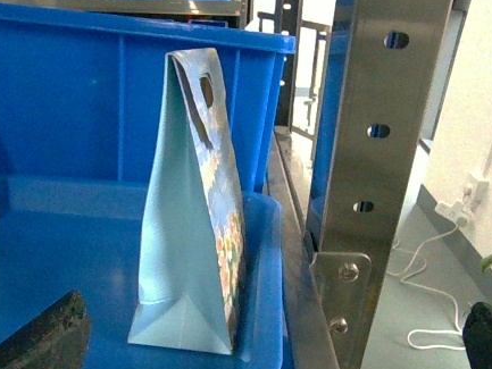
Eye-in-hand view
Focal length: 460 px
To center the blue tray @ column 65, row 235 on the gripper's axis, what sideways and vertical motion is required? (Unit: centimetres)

The in-plane displacement from the gripper axis to the blue tray @ column 65, row 235 amounts to 15.5 cm to the left and 14.4 cm down.

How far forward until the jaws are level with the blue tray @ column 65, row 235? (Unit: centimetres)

It's 23.7 cm.

